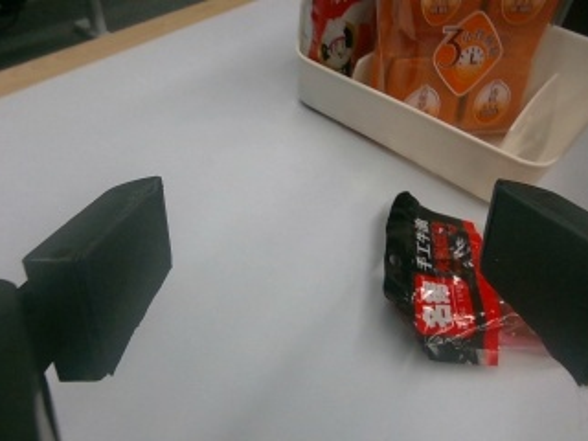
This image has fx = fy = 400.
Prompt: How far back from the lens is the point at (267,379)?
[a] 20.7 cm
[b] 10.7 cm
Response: a

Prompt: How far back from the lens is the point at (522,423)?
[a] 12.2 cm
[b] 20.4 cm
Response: b

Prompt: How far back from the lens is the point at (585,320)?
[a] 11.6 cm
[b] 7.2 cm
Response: b

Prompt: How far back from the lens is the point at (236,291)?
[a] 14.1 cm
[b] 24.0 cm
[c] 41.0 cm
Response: b

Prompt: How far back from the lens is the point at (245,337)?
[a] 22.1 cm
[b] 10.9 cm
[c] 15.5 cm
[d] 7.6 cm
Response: a

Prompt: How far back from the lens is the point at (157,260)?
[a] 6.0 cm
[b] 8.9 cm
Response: b

